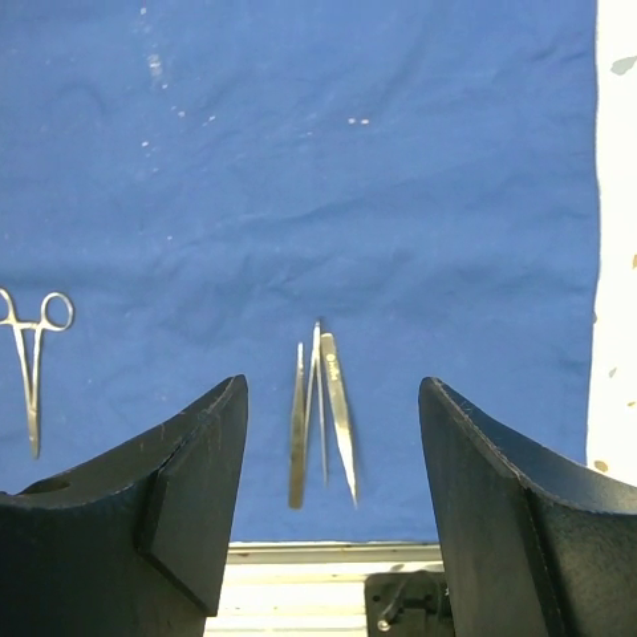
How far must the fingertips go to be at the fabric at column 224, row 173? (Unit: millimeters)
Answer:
251 millimeters
